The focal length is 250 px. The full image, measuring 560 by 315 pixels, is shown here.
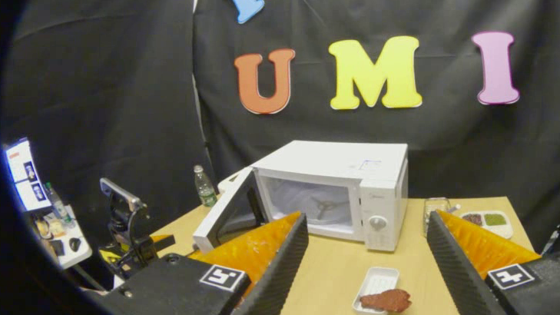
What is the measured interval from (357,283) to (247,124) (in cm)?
93.7

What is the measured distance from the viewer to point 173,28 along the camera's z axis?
40.06 inches

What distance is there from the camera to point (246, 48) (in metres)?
1.08

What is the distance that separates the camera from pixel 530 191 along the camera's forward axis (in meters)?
0.60

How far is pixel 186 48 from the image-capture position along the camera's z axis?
1.11 metres

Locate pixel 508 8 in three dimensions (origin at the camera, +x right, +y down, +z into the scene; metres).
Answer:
(0.767, -0.592, 0.423)

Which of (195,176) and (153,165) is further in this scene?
(153,165)

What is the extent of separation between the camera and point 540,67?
1.416ft

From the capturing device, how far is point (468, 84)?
63.3cm

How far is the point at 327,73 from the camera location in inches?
36.22

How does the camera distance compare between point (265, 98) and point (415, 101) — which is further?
point (265, 98)

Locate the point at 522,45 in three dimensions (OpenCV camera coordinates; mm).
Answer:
(813, -424, 447)

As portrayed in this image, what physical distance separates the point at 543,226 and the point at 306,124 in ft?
4.12

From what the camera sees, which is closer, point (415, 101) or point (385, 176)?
point (385, 176)

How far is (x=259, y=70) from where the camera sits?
1079 mm

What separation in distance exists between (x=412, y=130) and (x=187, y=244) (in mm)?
953

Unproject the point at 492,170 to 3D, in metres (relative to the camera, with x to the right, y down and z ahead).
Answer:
(0.785, 0.093, 0.678)

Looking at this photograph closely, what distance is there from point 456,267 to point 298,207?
71.9cm

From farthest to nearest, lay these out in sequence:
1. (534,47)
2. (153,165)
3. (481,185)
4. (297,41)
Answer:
(153,165), (297,41), (481,185), (534,47)

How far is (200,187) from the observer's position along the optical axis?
33.96 inches

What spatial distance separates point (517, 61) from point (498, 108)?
0.722 feet

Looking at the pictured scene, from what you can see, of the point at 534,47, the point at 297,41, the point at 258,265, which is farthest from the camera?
the point at 297,41

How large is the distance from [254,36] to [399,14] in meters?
0.67
